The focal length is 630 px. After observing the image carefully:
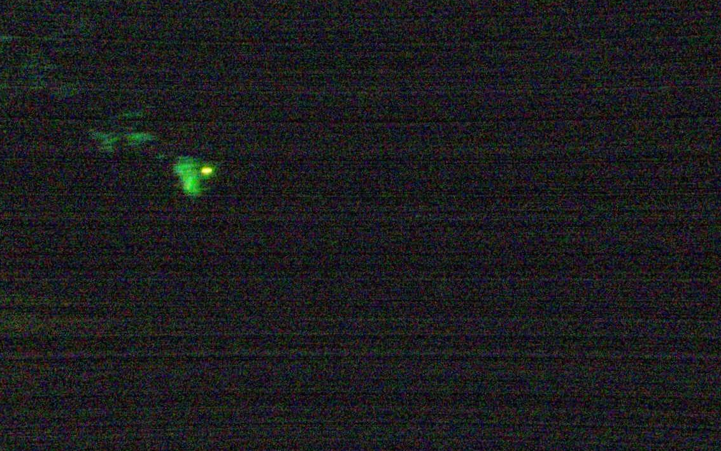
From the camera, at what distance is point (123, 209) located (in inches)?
1056

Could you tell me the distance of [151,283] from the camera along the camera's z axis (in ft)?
48.0

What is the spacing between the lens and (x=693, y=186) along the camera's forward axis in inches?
318

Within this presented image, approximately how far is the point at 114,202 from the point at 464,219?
1978 cm

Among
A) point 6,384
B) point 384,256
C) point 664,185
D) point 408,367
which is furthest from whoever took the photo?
point 384,256

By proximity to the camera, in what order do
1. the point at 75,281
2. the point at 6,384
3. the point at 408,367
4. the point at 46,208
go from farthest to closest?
1. the point at 46,208
2. the point at 75,281
3. the point at 6,384
4. the point at 408,367

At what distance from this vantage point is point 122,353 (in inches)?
455

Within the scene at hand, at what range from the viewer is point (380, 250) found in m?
11.6

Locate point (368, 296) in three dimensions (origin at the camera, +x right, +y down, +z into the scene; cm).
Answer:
(14, 129, 1164)

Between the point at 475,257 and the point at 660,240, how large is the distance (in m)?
2.94

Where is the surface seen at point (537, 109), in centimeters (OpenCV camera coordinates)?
(267, -167, 965)

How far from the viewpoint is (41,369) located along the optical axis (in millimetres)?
8578

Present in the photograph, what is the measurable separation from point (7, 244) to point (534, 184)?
587 inches

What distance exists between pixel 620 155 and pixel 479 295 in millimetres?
2896

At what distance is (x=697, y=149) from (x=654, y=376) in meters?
4.20

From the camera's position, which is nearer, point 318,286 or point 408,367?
point 408,367

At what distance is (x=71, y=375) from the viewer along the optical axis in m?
8.23

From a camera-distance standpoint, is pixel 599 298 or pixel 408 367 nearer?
pixel 408 367

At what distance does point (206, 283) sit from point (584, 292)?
7.78m

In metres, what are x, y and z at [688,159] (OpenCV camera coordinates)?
(4.15, -0.80, 8.13)

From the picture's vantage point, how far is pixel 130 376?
26.3 ft

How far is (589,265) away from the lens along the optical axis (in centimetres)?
956

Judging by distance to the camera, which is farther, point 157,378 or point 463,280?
point 463,280
